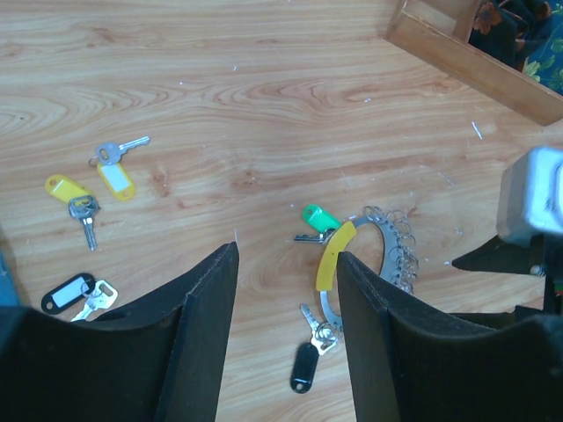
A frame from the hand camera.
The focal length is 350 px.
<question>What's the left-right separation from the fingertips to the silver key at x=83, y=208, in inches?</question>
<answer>From here, 7.8 inches to the left.</answer>
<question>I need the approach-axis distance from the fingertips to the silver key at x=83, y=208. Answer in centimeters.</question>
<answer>12.9 centimeters ahead.</answer>
